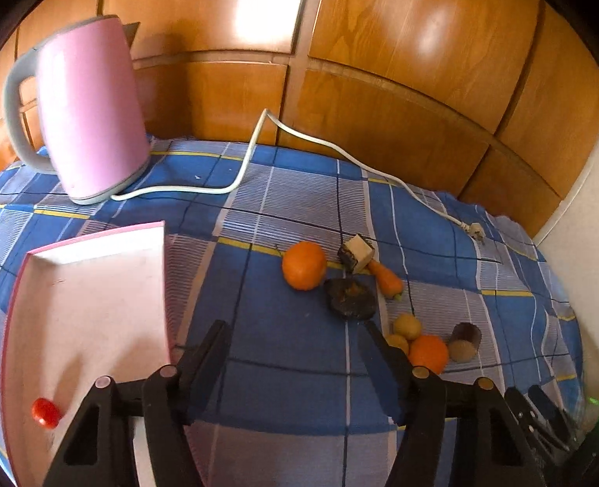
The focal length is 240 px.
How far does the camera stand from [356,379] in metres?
0.164

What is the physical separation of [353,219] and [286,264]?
5.16 inches

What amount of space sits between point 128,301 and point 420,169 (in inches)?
18.71

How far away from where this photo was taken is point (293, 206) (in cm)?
28.0

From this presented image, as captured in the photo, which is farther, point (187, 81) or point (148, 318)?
point (187, 81)

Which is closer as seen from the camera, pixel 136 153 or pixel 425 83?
pixel 136 153

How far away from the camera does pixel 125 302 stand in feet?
0.513

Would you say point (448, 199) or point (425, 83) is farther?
point (448, 199)

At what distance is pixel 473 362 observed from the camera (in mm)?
187

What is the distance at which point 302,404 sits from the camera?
0.143m

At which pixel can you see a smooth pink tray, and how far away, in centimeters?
[93, 300], 14.8 centimeters

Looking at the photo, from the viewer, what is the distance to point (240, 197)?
27.1cm

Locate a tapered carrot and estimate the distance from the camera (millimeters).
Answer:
(387,281), 221 millimeters

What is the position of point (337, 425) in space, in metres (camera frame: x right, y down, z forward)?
(0.029, 0.131, 0.136)

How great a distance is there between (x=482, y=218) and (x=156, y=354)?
0.574 m

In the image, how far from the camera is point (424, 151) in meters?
0.365

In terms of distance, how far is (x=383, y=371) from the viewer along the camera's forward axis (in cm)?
7.0

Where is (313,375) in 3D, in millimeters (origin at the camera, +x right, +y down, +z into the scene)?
(11, 99, 160)

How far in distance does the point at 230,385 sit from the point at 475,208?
54.9 centimetres
